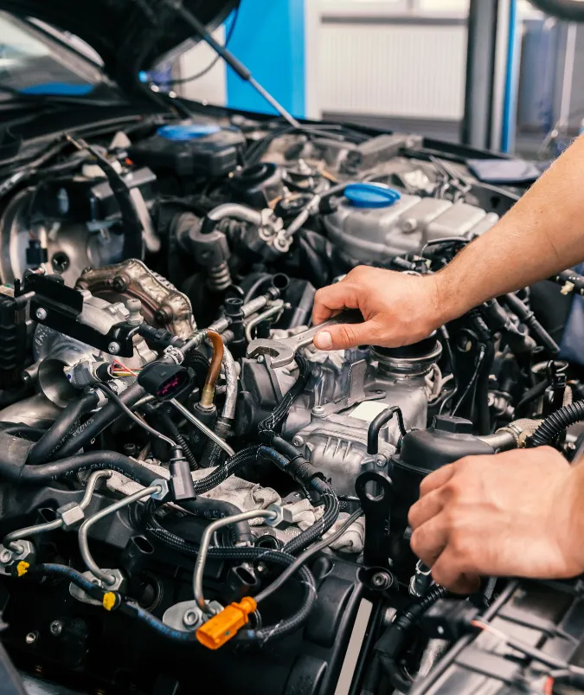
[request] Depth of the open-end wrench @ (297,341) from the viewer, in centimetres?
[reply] about 116.7 cm
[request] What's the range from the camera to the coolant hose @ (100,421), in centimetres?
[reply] about 104.7 cm
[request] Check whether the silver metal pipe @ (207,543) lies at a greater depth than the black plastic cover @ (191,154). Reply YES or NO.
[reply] NO
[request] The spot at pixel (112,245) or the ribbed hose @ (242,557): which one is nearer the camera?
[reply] the ribbed hose @ (242,557)
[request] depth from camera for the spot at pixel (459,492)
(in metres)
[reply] about 0.873 m
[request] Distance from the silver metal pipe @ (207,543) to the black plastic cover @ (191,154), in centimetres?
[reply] about 68.3 cm
